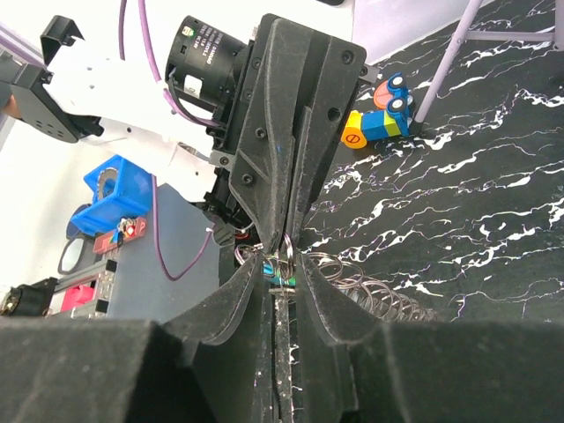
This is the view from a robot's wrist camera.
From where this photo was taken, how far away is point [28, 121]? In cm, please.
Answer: Roughly 40 centimeters from the viewpoint.
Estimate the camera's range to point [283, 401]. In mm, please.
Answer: 508 millimeters.
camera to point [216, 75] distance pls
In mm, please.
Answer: Point [216, 75] sits about 259 millimeters away.
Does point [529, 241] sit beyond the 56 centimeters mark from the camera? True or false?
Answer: False
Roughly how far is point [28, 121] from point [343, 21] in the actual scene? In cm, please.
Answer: Best guess: 38 centimeters.
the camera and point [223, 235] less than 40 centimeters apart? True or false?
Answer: False
